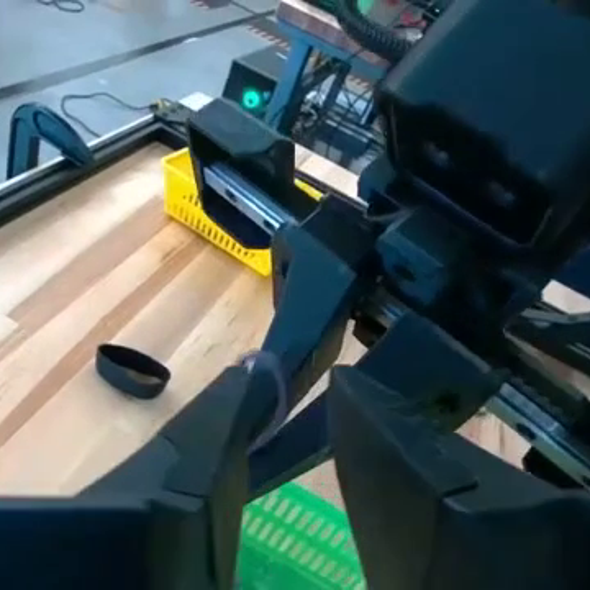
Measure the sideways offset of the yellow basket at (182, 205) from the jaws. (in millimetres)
73 millimetres left
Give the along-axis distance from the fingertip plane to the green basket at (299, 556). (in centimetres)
Roughly 14.4 centimetres
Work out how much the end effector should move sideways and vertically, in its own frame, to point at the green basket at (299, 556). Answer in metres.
0.020 metres right, 0.192 metres down
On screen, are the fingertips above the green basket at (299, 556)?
Yes
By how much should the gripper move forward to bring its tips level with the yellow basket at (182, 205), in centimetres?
Roughly 41.9 centimetres
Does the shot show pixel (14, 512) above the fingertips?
No
